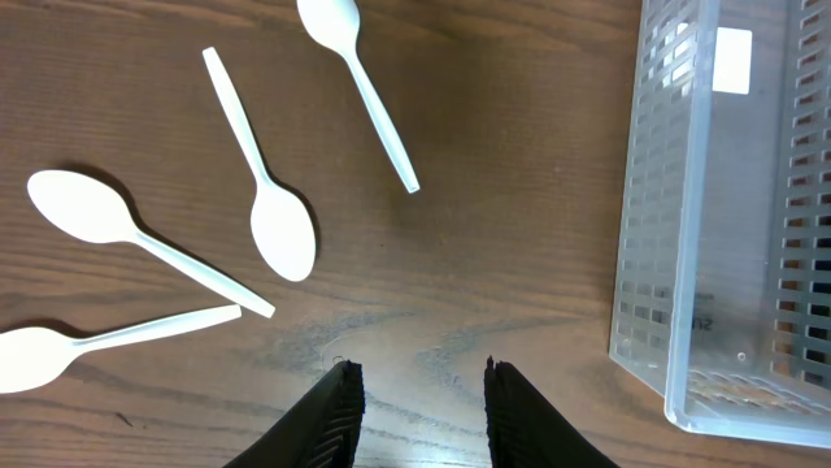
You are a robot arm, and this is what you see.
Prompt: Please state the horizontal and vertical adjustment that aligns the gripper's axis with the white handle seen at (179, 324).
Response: 0.158 m left / 0.102 m down

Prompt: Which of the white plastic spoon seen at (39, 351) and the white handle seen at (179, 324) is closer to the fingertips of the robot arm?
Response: the white handle

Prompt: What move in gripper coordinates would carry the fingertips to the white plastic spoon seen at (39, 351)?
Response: 0.246 m left / 0.114 m down / 0.138 m forward

